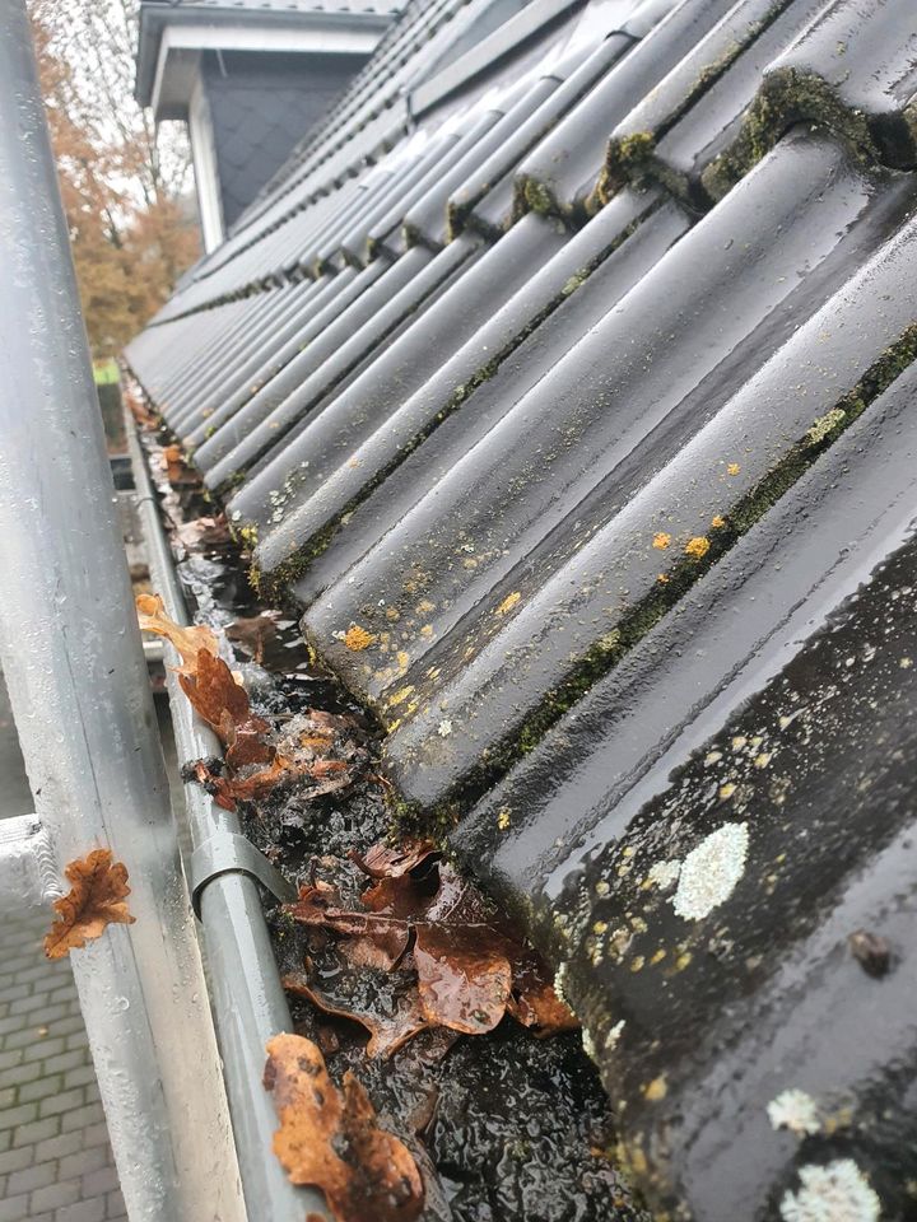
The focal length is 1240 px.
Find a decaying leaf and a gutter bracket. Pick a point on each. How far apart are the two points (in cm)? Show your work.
Decaying leaf: at (424, 955), depth ≈ 49.7 cm
Gutter bracket: at (233, 862), depth ≈ 51.7 cm
Offset in the image plane ≈ 8.7 cm
Depth offset = 51.7 − 49.7 = 2.0 cm
Straight-line distance = √(offset in the image plane² + depth offset²) = √(8.7² + 2.0²) = 8.9 cm
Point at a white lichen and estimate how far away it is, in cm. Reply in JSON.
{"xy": [711, 872], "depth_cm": 40.1}
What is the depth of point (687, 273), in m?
0.632
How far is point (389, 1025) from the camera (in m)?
0.477
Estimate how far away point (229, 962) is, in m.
0.472
